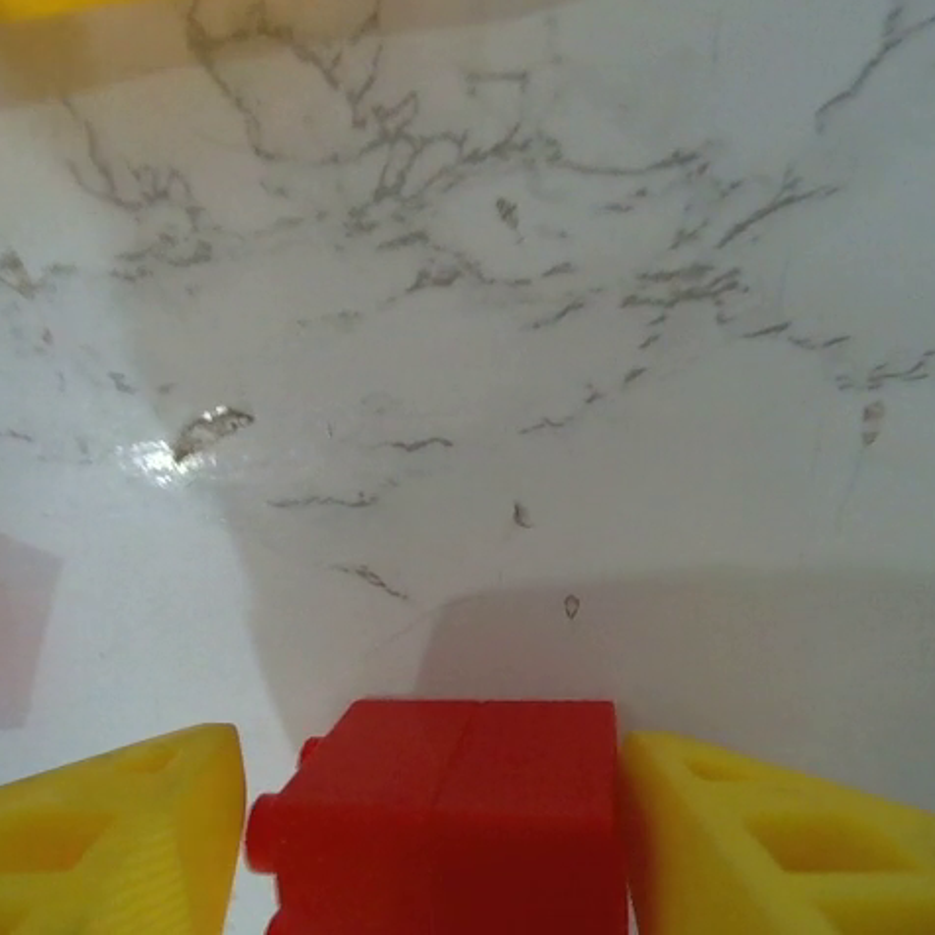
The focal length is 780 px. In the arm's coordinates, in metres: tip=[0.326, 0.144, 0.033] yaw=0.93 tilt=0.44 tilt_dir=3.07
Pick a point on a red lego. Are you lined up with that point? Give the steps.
Red lego: pixel (439, 818)
Spot straight below the gripper: (432, 768)
Error right in the picture: about 0.004 m
Error up in the picture: about 0.000 m
Picture right, in the arm's axes = (cos(yaw), sin(yaw)) = (cos(0.93), sin(0.93)) = (0.598, 0.802)
Picture up, in the arm's axes = (-sin(yaw), cos(yaw)) = (-0.802, 0.598)
Move = error right * picture right + error up * picture up = 0.004 * (0.598, 0.802) + 0.000 * (-0.802, 0.598) = (0.002, 0.003) m
Target = tip + move = (0.326, 0.144) + (0.002, 0.003) = (0.328, 0.147) m
Distance to move = sqrt(0.002^2 + 0.003^2) = 0.004 m
Lined up (within 0.02 m)? 0.004 < 0.02, so yes
